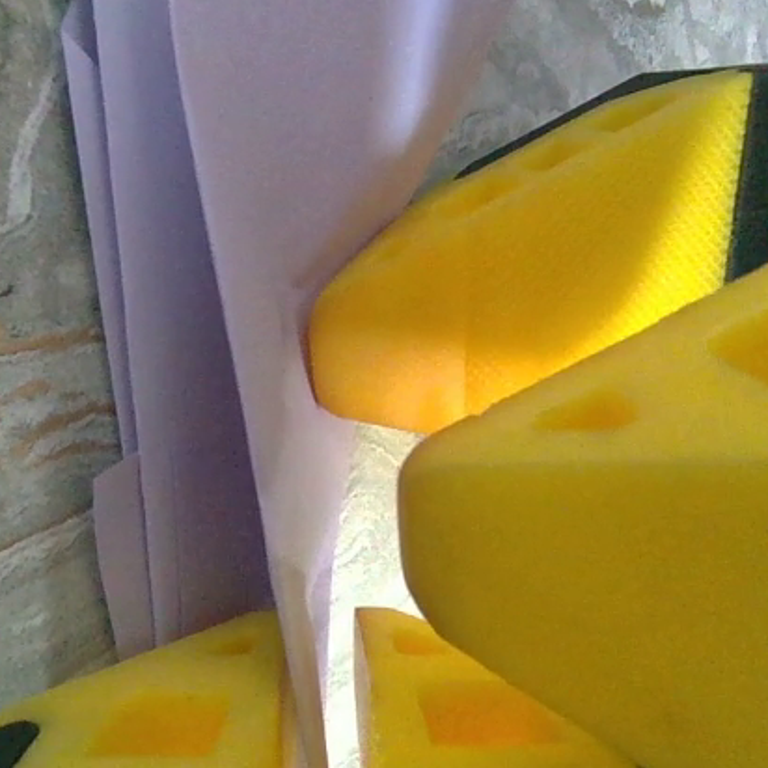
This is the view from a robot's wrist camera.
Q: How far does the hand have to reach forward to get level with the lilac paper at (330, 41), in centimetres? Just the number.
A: 4.0
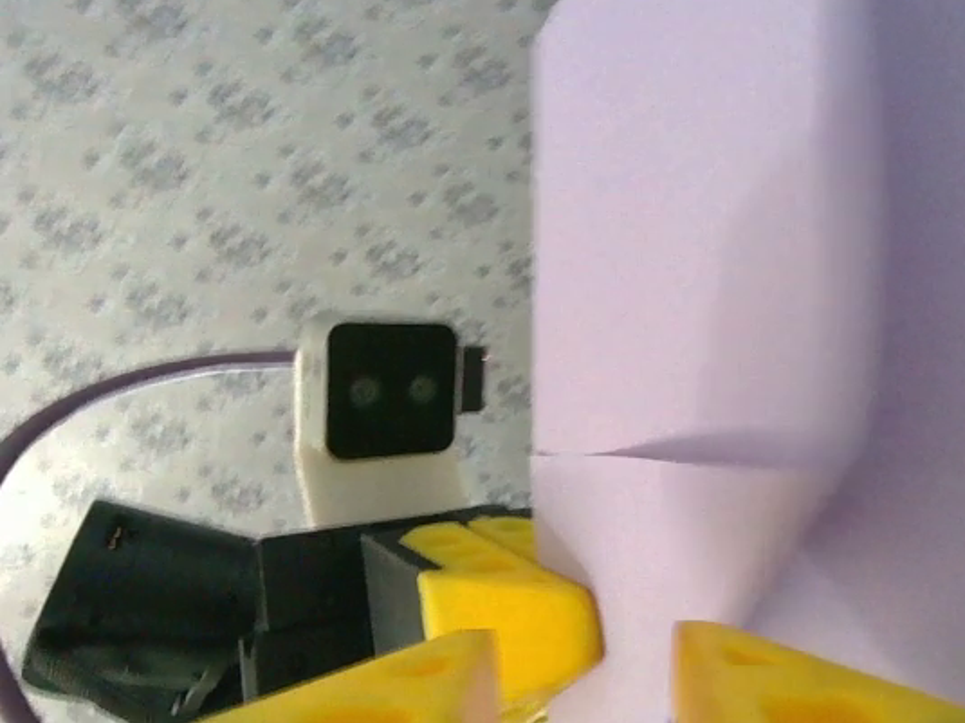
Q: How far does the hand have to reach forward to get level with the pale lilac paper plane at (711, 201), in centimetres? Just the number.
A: 5.4
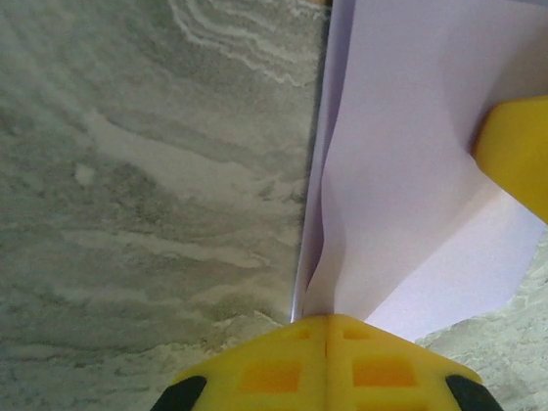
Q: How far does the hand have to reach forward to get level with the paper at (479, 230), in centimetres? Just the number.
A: 2.5
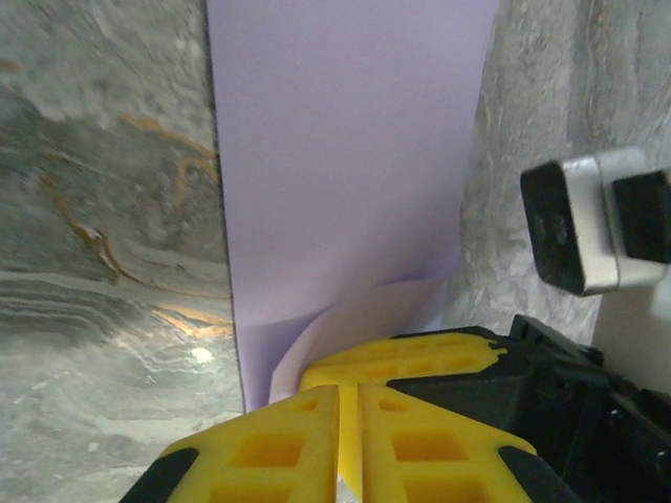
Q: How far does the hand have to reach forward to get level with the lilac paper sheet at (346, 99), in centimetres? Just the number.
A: 5.0
